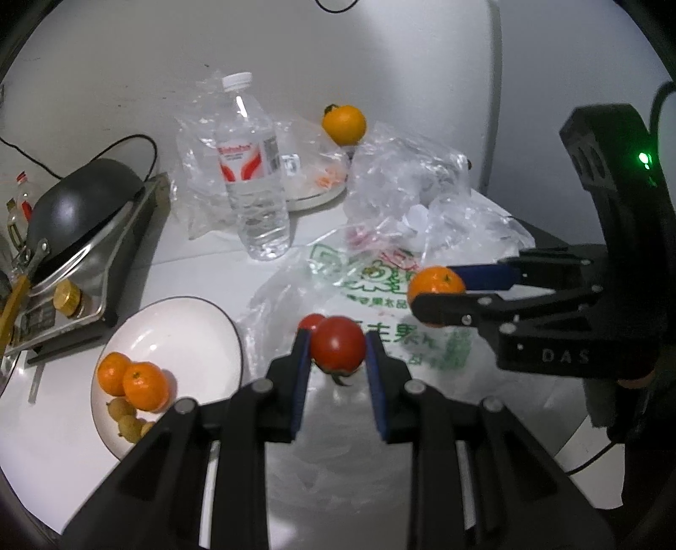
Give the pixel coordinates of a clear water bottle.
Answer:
[254,169]

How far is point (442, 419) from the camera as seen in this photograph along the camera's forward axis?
61mm

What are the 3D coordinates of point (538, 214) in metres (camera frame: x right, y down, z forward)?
(0.468, -0.137, 0.456)

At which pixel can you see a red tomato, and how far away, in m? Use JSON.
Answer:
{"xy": [338, 349], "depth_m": 0.105}

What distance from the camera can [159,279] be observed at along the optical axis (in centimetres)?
31.0

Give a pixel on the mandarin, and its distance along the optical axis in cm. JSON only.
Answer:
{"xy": [435, 281], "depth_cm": 15.3}

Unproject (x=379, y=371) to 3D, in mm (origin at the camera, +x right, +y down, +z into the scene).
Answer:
(16, 36, 90)

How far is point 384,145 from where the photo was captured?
0.874 ft

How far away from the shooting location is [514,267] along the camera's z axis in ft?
0.474

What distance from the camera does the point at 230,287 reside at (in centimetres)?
29.1

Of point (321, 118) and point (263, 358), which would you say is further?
point (321, 118)

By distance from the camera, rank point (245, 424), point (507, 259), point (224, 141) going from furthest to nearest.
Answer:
point (224, 141) → point (507, 259) → point (245, 424)

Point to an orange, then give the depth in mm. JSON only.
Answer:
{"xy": [343, 124], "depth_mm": 467}

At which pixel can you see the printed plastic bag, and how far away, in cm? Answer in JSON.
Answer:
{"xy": [380, 313], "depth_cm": 25.0}

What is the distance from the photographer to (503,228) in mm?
253

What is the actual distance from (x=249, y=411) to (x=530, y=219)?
2.176 ft

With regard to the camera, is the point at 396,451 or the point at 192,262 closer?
the point at 396,451

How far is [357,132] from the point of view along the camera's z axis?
484mm

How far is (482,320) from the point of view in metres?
0.109

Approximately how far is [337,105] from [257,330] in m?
0.517

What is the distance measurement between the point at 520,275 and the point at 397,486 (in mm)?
166

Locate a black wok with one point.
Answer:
(80, 203)

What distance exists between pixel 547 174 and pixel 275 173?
0.551 m
